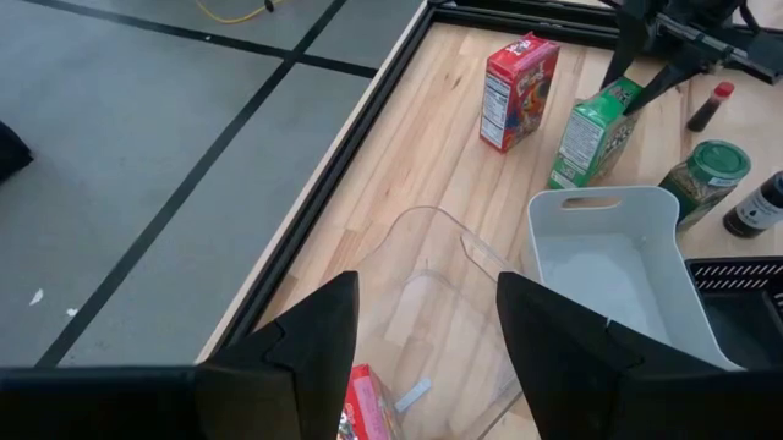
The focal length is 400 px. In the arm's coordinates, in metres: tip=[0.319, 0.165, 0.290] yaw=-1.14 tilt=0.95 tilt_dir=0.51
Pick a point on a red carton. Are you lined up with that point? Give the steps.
Red carton: pixel (520, 66)
Going straight down, the gripper lands at: (444, 431)
Error right in the picture ≈ 0.104 m
Error up in the picture ≈ 0.324 m
Picture right, in the arm's axes = (cos(yaw), sin(yaw)) = (cos(-1.14), sin(-1.14)) = (0.418, -0.909)
Picture up, in the arm's axes = (-sin(yaw), cos(yaw)) = (0.909, 0.418)
Move = error right * picture right + error up * picture up = 0.104 * (0.418, -0.909) + 0.324 * (0.909, 0.418) = (0.338, 0.041) m
New position = tip + move = (0.319, 0.165) + (0.338, 0.041) = (0.657, 0.206) m
Distance to move = sqrt(0.338^2 + 0.041^2) = 0.340 m
Lined up (within 0.02 m)? 0.340 >= 0.02, so no
